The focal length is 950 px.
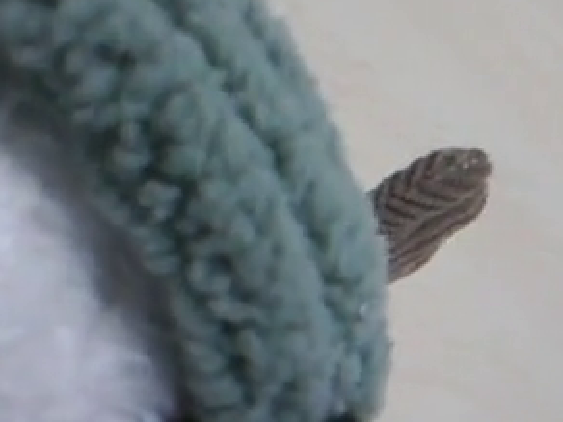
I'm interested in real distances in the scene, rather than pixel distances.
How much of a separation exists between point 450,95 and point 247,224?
30.0 centimetres

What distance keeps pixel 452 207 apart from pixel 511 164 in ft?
0.669

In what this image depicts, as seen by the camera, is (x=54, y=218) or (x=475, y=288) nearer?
(x=54, y=218)

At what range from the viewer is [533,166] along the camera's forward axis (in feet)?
1.299

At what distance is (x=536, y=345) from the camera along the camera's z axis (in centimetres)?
37.6

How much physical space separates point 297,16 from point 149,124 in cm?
27.3

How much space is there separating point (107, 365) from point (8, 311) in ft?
0.043

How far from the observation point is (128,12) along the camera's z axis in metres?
0.089

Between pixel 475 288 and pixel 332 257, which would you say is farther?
pixel 475 288

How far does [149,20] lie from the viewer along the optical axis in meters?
0.091

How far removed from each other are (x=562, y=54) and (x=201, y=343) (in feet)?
1.152

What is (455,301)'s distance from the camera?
36.2cm

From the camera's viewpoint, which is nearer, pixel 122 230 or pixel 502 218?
pixel 122 230

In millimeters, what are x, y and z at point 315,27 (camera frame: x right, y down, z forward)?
(12, -68, 360)

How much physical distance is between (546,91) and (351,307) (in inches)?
12.79

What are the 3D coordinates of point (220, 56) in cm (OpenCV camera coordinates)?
(-0.6, -1.5, 9.5)

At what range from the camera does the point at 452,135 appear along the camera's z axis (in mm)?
380

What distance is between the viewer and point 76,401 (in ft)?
0.345

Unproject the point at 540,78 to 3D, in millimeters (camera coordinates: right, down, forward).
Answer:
(108, -55, 409)

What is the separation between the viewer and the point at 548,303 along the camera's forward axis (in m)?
0.384

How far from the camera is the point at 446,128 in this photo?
1.244 feet
